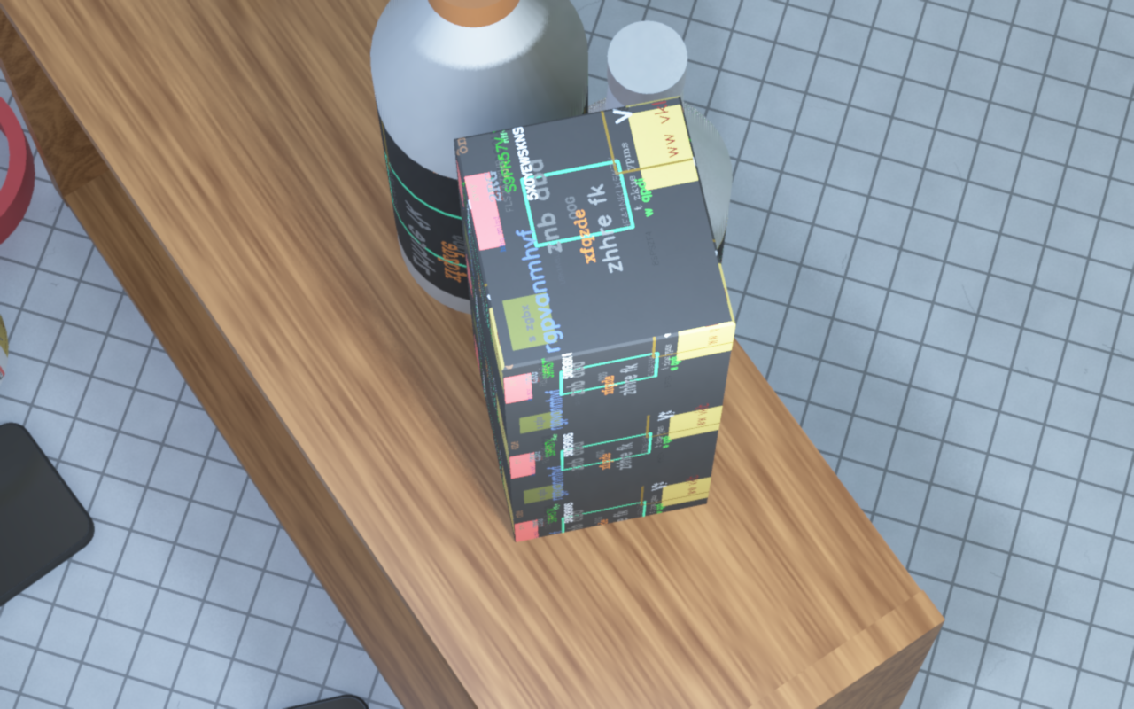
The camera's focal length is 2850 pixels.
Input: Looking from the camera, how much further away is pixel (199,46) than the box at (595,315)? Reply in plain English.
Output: By about 236 millimetres.
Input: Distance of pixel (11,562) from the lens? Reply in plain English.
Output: Pixel (11,562) sits about 1307 millimetres away.
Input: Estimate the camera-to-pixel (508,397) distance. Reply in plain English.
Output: It's about 845 millimetres away.
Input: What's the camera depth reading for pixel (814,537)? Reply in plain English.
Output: It's roughly 999 millimetres from the lens.
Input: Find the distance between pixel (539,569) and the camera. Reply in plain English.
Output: Looks like 995 millimetres.
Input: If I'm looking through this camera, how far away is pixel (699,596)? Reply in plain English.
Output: It's roughly 992 millimetres from the lens.
